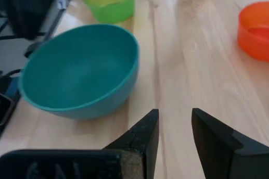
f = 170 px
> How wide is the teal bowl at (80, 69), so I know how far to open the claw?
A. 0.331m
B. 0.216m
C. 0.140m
C.
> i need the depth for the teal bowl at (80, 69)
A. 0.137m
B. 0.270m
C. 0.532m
B.
